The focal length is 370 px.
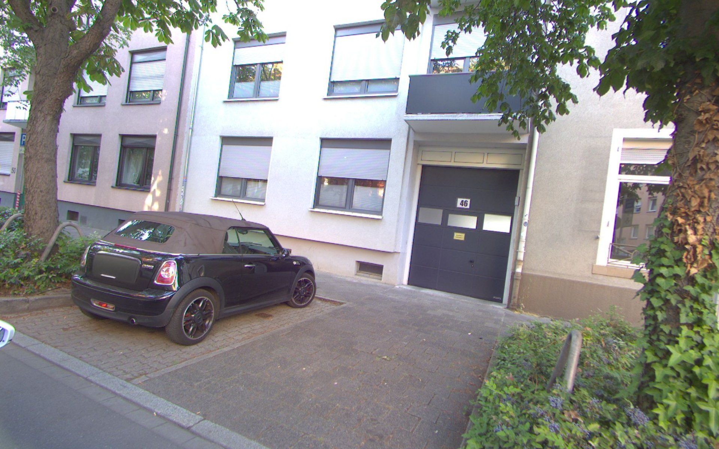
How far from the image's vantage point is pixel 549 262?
25.3ft

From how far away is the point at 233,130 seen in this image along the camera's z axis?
37.6 feet

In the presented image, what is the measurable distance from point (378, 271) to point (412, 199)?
1971mm

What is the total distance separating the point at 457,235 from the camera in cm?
911

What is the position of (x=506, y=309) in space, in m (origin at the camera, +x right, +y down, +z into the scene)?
(3.16, 1.56, 8.02)

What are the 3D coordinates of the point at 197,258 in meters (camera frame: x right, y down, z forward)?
(-1.87, 0.27, 4.23)

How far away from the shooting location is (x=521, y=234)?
798cm

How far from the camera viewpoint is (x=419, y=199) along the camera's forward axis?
956 cm

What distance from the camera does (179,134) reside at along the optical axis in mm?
12375

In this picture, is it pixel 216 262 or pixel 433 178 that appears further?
pixel 433 178

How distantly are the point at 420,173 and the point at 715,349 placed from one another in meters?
7.70

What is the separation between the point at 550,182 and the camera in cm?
776

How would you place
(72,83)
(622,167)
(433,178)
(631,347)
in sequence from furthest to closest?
1. (433,178)
2. (622,167)
3. (72,83)
4. (631,347)

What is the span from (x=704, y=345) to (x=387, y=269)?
286 inches

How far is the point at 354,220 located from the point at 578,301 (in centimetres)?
528

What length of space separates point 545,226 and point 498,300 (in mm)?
1991

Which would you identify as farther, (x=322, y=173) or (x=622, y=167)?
(x=322, y=173)

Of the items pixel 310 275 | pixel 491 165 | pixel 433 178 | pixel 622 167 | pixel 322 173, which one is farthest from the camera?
pixel 322 173

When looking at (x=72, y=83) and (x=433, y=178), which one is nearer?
(x=72, y=83)

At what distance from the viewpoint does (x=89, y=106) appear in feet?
48.8

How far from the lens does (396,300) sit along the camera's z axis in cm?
767

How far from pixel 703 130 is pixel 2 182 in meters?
24.2

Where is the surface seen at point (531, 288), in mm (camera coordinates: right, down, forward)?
(3579, 1097, 7770)
